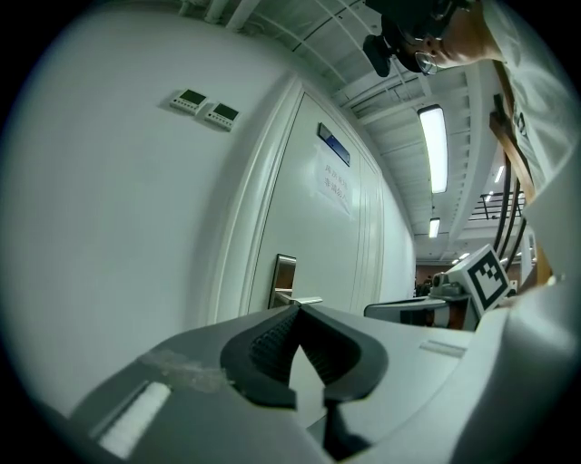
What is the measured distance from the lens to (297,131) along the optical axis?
47.9 centimetres

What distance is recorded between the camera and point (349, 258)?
65.2 centimetres

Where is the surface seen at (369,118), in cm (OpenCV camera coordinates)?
(64.1, -97.6, 86.1)

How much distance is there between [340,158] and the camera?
0.67 m

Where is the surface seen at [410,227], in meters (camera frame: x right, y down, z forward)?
(2.558, -0.145, 2.437)

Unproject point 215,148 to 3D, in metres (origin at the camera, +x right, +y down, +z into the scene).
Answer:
(-0.197, -0.218, 0.288)

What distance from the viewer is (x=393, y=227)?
129.3 centimetres

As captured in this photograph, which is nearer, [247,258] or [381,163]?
[247,258]

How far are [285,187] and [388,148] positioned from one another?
157.3 cm

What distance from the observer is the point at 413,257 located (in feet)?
8.65

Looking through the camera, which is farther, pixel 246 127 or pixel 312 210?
pixel 312 210

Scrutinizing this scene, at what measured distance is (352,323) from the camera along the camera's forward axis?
65mm

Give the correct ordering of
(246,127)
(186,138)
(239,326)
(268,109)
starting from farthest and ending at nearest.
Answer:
(268,109) → (246,127) → (186,138) → (239,326)

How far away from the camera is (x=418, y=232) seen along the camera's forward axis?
268.4 cm

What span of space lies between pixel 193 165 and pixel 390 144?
1.79 metres

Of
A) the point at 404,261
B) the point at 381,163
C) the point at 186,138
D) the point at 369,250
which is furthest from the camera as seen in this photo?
the point at 404,261

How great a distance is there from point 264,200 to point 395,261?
1.57 m

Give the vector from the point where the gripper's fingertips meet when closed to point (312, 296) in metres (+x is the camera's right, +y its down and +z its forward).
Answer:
(0.066, 0.182, 0.369)

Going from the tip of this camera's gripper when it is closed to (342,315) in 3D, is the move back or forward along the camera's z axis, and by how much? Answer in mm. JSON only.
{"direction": "back", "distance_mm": 32}

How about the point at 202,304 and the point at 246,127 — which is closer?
the point at 202,304

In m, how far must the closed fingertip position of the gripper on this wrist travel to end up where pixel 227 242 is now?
0.24

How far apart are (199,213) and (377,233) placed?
1048 mm

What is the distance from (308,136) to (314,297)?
2.188 ft

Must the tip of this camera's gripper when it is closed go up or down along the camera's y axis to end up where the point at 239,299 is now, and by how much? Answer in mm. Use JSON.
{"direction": "down", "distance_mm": 112}

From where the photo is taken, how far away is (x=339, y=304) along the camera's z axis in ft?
1.91

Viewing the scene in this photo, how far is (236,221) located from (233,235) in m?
0.03

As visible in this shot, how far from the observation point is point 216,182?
293 millimetres
